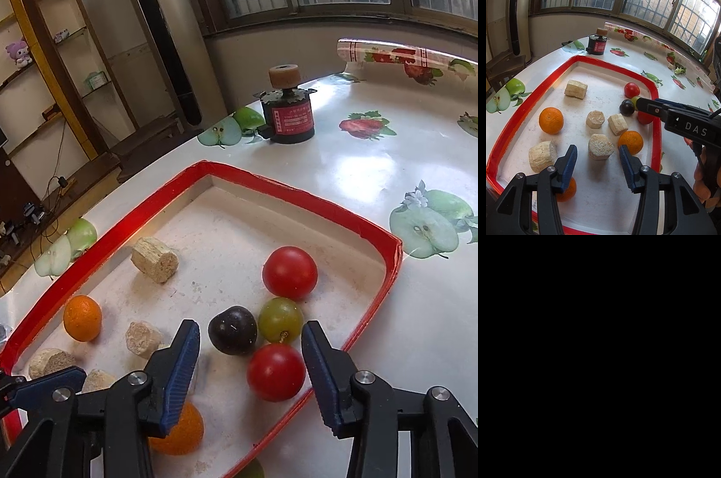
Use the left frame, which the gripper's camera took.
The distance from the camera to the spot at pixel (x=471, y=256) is 142 millimeters.
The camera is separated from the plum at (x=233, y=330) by 137 millimeters.
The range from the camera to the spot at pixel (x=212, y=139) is 323 millimeters.
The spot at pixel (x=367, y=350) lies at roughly 130 millimeters from the camera.
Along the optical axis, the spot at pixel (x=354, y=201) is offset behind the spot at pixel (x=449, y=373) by 107 millimeters.
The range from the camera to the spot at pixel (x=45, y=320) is 195 millimeters.
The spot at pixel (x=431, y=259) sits 153 millimeters from the camera.
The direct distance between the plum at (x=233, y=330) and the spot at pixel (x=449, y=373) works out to 129 millimeters.
